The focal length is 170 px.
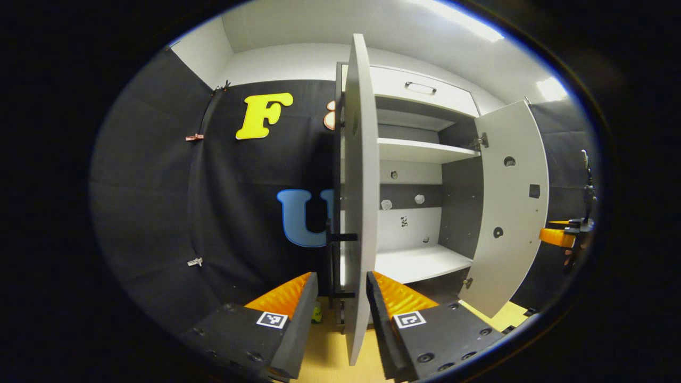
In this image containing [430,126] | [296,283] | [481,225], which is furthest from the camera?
[430,126]

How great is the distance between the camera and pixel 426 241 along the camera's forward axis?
474mm

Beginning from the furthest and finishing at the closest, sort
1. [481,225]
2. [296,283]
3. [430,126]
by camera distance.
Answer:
1. [430,126]
2. [481,225]
3. [296,283]

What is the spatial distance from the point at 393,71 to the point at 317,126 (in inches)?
12.16

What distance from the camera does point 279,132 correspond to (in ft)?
1.615

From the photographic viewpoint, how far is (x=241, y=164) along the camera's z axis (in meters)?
0.481

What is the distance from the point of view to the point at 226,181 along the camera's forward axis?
0.478 m

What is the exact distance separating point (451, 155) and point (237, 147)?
62.5 cm

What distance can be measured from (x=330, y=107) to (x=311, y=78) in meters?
0.220

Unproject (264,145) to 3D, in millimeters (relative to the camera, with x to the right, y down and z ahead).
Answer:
(-242, -176, 487)

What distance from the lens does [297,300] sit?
8.3cm

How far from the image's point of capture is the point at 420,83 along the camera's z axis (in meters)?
0.281

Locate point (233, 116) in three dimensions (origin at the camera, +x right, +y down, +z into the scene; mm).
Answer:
(-391, -323, 479)

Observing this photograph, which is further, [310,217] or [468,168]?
[310,217]

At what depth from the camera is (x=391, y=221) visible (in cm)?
47.0

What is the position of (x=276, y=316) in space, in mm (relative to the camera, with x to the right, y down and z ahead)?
(-31, 69, 59)

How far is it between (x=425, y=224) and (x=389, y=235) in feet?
0.415

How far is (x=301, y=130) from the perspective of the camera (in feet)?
1.647

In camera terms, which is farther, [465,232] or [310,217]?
[310,217]

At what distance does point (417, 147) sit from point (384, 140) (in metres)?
0.073

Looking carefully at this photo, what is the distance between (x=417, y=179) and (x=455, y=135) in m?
0.189

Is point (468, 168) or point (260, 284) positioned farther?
point (260, 284)

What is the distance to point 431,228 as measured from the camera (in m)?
0.474
